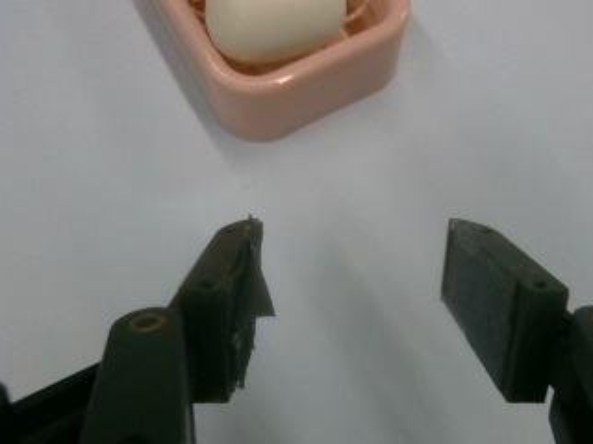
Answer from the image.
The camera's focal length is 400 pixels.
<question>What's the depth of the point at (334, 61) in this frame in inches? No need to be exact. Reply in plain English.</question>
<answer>About 6 inches from the camera.</answer>
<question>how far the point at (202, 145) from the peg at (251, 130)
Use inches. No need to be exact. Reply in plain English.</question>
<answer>There isn't a peg in this view.</answer>
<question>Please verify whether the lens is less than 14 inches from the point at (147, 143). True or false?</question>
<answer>True</answer>
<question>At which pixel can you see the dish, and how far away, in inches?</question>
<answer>(314, 78), 6 inches</answer>
